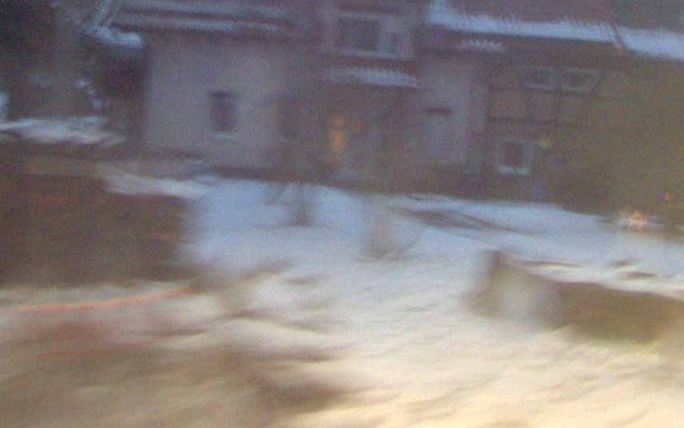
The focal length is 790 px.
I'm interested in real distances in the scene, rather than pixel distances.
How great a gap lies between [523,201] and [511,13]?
256 inches

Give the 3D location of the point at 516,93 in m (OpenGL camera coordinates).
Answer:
(5.09, 3.41, -23.49)

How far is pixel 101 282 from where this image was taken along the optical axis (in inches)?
316

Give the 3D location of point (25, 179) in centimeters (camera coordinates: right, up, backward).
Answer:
(-336, 35, -819)

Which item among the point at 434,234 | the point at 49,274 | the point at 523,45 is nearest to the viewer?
the point at 49,274

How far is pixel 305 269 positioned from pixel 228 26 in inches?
581

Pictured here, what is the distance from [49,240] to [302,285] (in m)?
2.77

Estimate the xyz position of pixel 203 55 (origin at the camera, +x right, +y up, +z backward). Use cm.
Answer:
(-411, 450, -2301)

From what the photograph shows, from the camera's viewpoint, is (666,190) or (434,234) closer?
(434,234)

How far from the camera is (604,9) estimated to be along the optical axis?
24.6 metres

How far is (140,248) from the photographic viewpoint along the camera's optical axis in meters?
8.54

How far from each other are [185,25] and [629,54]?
12922 millimetres

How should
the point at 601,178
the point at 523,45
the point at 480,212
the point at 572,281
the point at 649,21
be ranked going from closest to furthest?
1. the point at 572,281
2. the point at 601,178
3. the point at 480,212
4. the point at 523,45
5. the point at 649,21

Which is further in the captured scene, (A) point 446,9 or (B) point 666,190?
(A) point 446,9

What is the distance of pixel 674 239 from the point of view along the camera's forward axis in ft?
44.5

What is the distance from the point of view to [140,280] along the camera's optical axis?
809cm

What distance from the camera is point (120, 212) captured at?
858 centimetres

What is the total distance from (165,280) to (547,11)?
19.0 meters

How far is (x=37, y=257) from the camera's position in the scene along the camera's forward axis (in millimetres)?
8497

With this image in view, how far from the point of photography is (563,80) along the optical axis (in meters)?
23.5

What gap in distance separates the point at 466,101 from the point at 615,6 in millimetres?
5815

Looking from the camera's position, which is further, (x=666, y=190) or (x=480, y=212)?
(x=480, y=212)

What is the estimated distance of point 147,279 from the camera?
315 inches
